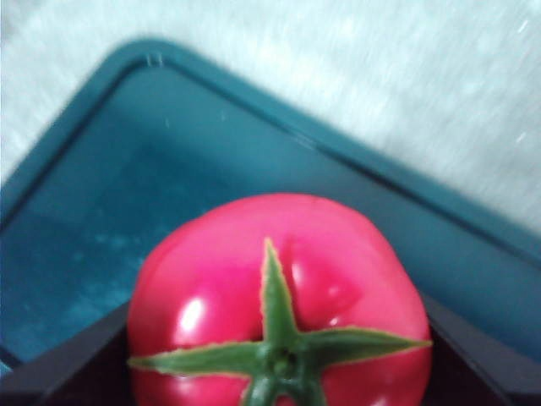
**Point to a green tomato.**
I don't see any green tomato in this image.

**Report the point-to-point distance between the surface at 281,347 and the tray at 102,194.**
11.9 centimeters

